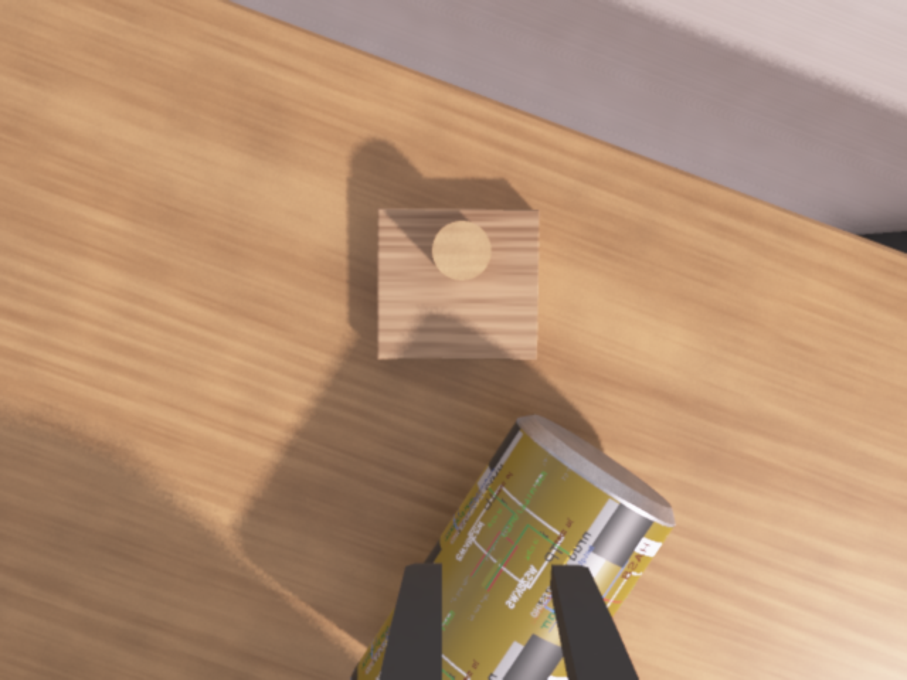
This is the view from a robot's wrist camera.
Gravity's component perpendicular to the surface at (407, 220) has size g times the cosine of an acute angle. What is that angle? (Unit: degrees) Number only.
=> 0
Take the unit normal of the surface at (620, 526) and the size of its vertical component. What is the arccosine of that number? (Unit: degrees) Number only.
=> 13
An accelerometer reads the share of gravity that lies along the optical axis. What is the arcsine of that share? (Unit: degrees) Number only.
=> 85
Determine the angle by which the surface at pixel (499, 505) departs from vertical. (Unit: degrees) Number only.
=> 36
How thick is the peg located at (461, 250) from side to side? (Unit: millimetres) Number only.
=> 21
